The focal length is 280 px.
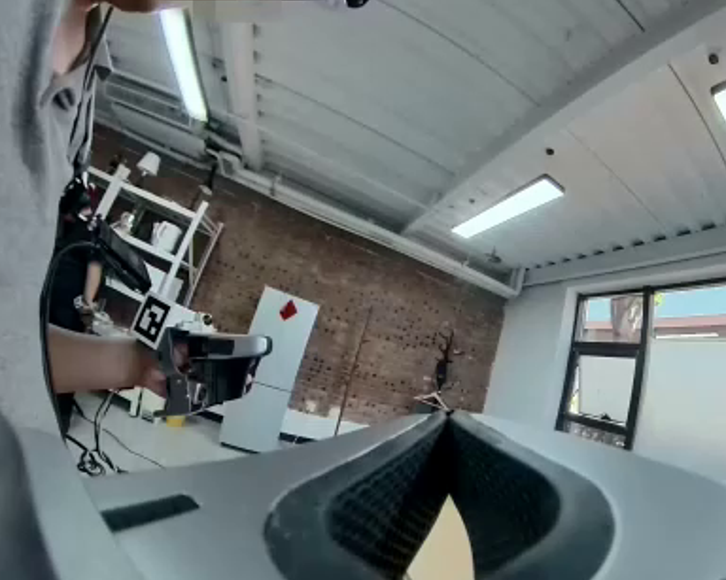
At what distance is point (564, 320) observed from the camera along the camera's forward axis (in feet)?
9.09

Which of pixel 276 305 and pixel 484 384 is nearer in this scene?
pixel 276 305

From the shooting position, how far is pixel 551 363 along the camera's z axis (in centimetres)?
274.5

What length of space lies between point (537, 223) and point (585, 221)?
0.48 m

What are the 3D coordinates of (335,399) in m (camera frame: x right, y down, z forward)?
(-0.345, 1.245, 3.281)

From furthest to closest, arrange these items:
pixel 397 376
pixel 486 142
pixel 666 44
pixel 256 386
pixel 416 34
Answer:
1. pixel 397 376
2. pixel 256 386
3. pixel 486 142
4. pixel 416 34
5. pixel 666 44

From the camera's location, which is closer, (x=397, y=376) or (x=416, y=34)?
(x=416, y=34)

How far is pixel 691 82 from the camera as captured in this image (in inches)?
22.50

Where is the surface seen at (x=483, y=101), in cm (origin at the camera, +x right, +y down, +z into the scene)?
(67.7, -118.4, 144.5)

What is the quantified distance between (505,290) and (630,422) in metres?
2.19

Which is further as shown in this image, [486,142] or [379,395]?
[379,395]

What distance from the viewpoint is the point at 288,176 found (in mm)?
3455

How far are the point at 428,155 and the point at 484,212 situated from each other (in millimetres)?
684

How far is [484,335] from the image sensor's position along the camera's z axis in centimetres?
375.1

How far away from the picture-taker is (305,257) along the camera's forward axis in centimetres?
334.0

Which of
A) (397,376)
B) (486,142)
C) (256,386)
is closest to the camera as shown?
(486,142)

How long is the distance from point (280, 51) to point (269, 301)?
6.474ft

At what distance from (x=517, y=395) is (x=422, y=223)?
2.42 metres

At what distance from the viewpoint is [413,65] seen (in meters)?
1.42

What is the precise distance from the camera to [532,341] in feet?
10.31

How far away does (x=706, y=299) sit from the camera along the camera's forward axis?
1.38 m

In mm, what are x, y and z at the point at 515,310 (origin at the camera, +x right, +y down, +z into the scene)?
(2105, 320, 3616)

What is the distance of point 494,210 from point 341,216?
168.9 centimetres
